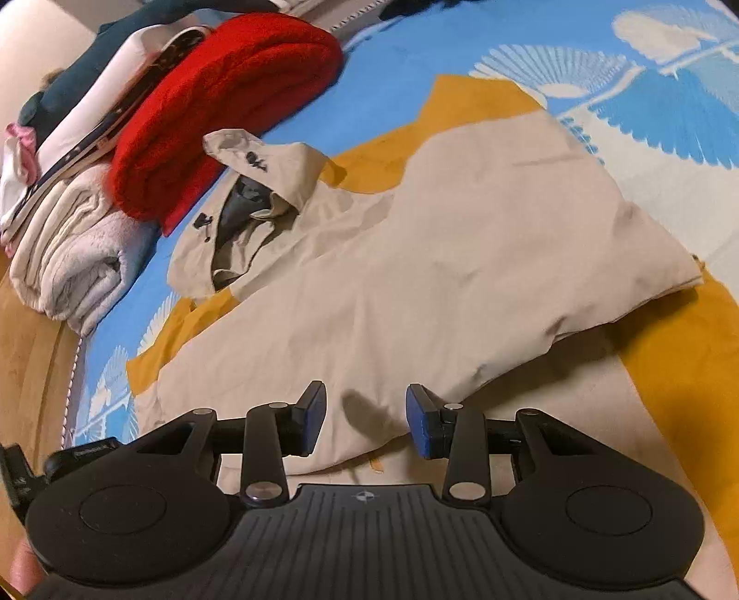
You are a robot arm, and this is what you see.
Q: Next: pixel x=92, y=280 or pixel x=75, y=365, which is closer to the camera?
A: Pixel x=92, y=280.
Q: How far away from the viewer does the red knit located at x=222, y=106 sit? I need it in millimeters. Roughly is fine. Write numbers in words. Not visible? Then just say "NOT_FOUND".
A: Five hundred forty-three millimetres.
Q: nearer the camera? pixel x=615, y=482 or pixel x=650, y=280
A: Pixel x=615, y=482.
